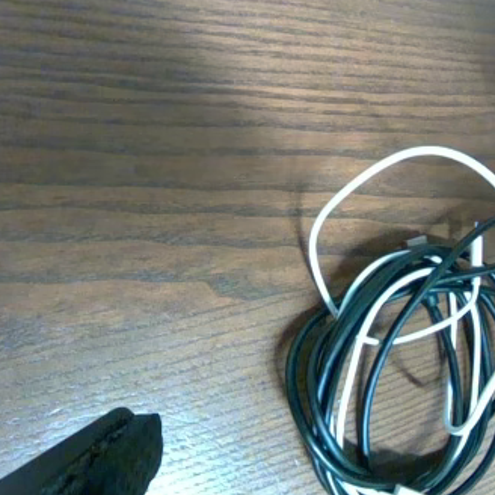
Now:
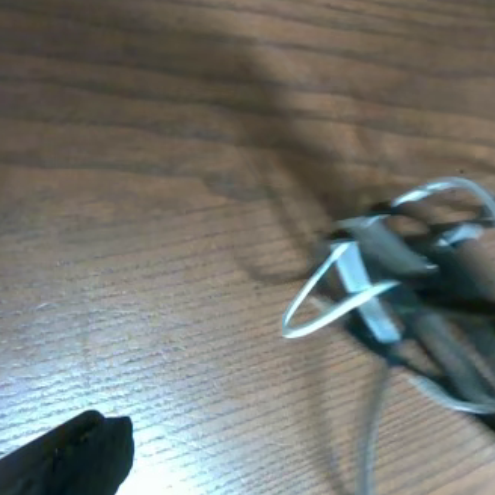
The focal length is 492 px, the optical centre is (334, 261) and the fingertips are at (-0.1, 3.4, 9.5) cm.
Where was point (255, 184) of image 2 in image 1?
[259, 283]
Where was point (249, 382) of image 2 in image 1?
[257, 477]
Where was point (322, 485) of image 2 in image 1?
out of view
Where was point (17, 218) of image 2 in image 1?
[36, 330]
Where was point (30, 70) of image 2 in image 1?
[53, 197]
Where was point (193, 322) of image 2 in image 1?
[201, 420]
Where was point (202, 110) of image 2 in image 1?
[208, 218]
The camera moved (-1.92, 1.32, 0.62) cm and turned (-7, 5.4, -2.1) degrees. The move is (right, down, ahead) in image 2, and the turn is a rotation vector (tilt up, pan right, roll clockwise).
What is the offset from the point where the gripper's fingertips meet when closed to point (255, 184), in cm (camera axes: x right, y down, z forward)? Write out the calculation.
Same point in image 1: (259, 283)
Lens distortion: small
With the camera's turn undone = (259, 283) rotated by (7, -5.4, 2.1) degrees = (211, 219)
Parallax in x = 211 - 255 = -44 px
Pixels from centre = 211 - 334 = -123 px
Depth = (focal length × move right - pixels from centre × move ahead) / parallax = (492 × (-1.92) - (-123) × 0.62) / (-44) = (-944.64 - (-76.26)) / (-44) = -868.38 / (-44) = 19.7 cm
Right of the camera = (x - centre x) × depth / focal length = (255 - 334) × 19.7 / 492 = -3.2 cm
Down from the camera = (y - centre y) × depth / focal length = (184 - 261) × 19.7 / 492 = -3.1 cm
Offset = (right, down, depth) - fingertips = (-3.2, -3.1, 19.7) - (-0.1, 3.4, 9.5) = (-3.1, -6.5, 10.2) cm
If I closed now, would that point be between the fingertips? no
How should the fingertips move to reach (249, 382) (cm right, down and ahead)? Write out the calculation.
Same point in image 1: (257, 477)
Lens distortion: small
With the camera's turn undone = (257, 477) rotated by (7, -5.4, 2.1) degrees = (206, 408)
Parallax in x = 206 - 249 = -43 px
Pixels from centre = 206 - 334 = -128 px
Depth = (focal length × move right - pixels from centre × move ahead) / parallax = (492 × (-1.92) - (-128) × 0.62) / (-43) = (-944.64 - (-79.36)) / (-43) = -865.28 / (-43) = 20.1 cm
Right of the camera = (x - centre x) × depth / focal length = (249 - 334) × 20.1 / 492 = -3.5 cm
Down from the camera = (y - centre y) × depth / focal length = (382 - 261) × 20.1 / 492 = 4.9 cm
Offset = (right, down, depth) - fingertips = (-3.5, 4.9, 20.1) - (-0.1, 3.4, 9.5) = (-3.4, 1.5, 10.6) cm
If I closed now, would that point be between the fingertips? no
